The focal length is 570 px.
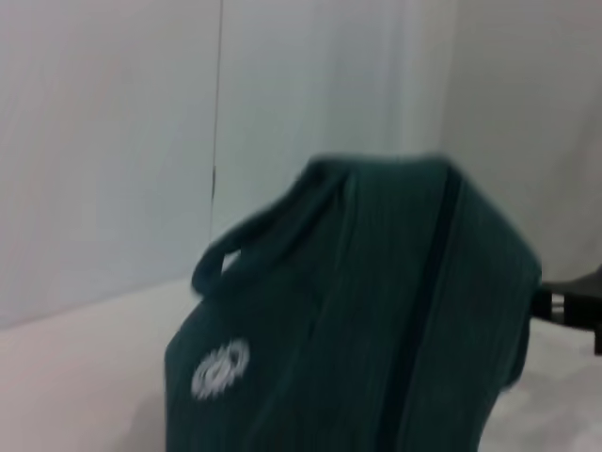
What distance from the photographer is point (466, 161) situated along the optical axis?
1550 millimetres

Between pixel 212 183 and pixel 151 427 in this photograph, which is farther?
pixel 212 183

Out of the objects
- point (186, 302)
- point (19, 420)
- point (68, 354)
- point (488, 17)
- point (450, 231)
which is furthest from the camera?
point (488, 17)

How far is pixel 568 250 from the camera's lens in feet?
4.91

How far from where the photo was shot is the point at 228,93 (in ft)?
2.45

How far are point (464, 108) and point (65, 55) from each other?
47.38 inches

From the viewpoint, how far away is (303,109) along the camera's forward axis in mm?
920

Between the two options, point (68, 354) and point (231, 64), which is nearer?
point (68, 354)

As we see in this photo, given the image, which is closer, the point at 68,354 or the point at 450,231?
the point at 450,231

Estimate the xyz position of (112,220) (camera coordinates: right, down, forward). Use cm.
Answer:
(-19.7, -0.9, 62.0)

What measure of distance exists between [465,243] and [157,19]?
47.3 cm

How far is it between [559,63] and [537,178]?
0.29m

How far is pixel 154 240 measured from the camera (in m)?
0.68

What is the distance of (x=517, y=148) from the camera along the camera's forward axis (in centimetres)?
150.0

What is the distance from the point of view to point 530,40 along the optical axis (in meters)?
1.44

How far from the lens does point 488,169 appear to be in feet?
5.03

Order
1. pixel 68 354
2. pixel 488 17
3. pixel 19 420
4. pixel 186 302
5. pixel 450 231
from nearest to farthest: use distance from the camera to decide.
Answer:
1. pixel 450 231
2. pixel 19 420
3. pixel 68 354
4. pixel 186 302
5. pixel 488 17

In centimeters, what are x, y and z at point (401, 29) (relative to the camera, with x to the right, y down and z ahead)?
(22.0, -41.4, 119.9)

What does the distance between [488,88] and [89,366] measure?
1.31 meters

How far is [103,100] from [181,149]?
0.13 m

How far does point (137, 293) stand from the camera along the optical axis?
67.0 cm

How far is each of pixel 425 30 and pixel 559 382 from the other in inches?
39.78

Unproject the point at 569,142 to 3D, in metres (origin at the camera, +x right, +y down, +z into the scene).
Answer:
(0.690, -0.217, 1.456)
